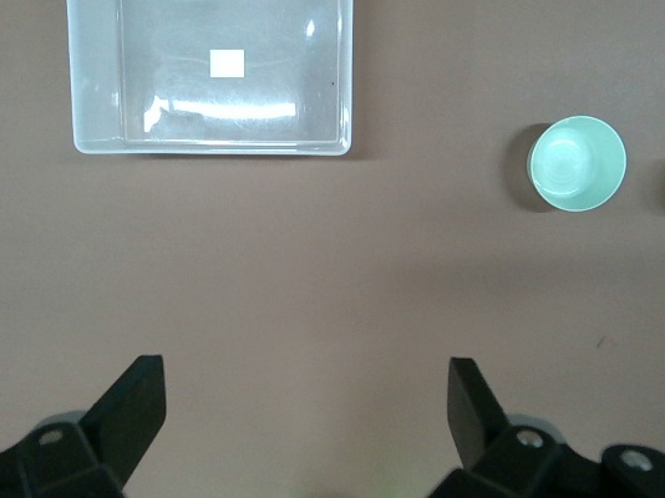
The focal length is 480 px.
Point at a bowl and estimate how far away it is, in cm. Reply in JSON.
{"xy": [577, 163], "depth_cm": 64.0}
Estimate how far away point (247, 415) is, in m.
0.68
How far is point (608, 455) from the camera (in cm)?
9.9
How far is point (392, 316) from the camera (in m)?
0.67
